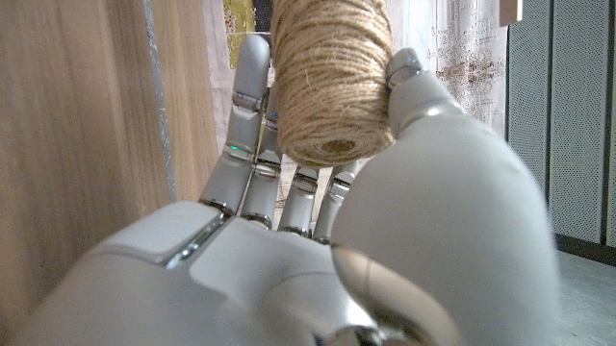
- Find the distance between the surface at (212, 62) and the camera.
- 49.3cm
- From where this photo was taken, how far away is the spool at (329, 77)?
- 9.0cm
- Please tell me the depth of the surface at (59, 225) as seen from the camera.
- 12.4cm
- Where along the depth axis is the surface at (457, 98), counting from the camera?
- 60.4cm
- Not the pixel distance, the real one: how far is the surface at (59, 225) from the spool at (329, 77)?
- 17.1cm
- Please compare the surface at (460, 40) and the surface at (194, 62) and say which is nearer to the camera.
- the surface at (194, 62)
